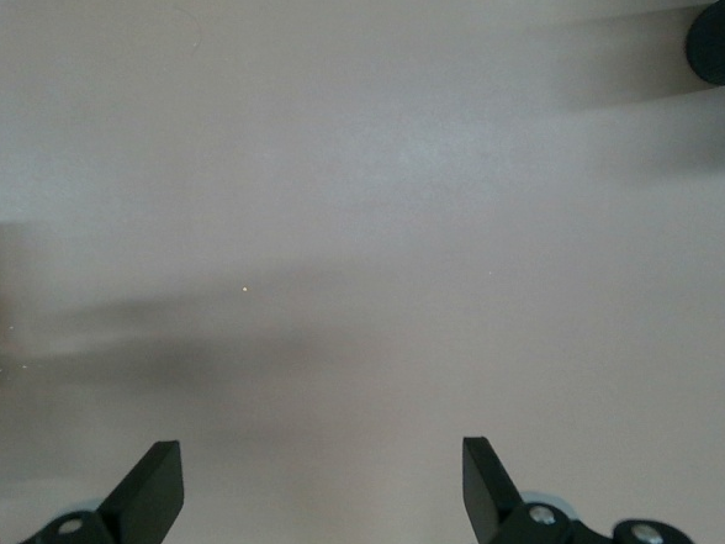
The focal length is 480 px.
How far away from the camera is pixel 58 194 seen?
584 mm

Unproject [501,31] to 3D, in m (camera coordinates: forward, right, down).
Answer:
(0.554, 0.161, -0.280)

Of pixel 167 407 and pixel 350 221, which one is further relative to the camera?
pixel 167 407

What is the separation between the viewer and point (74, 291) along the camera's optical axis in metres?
0.603

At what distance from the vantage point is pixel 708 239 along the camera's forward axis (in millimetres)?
592

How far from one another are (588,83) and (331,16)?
12.31 inches

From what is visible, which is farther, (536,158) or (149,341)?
(149,341)

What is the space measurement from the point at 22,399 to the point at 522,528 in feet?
2.376

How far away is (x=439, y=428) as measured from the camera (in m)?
0.631

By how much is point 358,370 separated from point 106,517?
0.517 m

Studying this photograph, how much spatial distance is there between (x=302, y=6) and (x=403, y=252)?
0.312 meters

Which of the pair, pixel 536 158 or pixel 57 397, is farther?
pixel 57 397

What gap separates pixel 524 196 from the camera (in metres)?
0.584

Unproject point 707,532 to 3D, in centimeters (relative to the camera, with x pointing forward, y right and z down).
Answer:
(65.3, 47.0, 35.5)

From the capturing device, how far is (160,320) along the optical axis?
23.99 inches

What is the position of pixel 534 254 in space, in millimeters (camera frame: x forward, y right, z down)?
(595, 213, -21)

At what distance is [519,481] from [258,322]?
410 mm

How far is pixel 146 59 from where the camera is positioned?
560 mm

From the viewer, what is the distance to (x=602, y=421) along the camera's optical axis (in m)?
0.629

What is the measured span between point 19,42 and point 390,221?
0.492 meters

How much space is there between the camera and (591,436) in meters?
0.632
